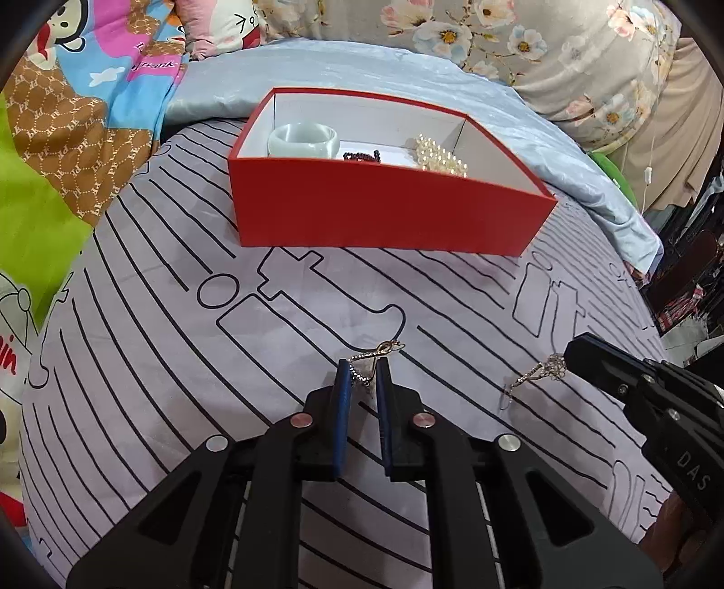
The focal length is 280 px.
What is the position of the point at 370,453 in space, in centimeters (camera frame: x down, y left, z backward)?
(7.5, -0.4, -11.6)

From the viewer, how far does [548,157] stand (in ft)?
1.25

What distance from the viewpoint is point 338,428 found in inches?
3.05

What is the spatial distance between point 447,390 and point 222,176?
0.795ft

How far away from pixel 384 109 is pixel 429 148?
0.222 ft

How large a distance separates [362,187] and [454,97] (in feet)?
1.67

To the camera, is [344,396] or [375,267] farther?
[375,267]

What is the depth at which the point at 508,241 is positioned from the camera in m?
0.20

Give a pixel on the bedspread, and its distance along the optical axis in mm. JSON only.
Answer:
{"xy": [136, 363], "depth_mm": 110}

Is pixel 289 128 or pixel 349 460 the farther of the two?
pixel 289 128

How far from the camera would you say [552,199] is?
0.542 ft

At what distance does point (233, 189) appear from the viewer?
0.13 meters

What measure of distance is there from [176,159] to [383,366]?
0.950ft

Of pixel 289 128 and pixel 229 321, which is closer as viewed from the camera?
pixel 229 321

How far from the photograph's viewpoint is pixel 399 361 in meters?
0.15

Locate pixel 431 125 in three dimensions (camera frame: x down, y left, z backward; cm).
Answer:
(-20.0, -8.2, -27.9)

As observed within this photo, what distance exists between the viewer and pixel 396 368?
14.3 cm

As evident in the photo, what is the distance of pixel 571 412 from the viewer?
0.466 ft
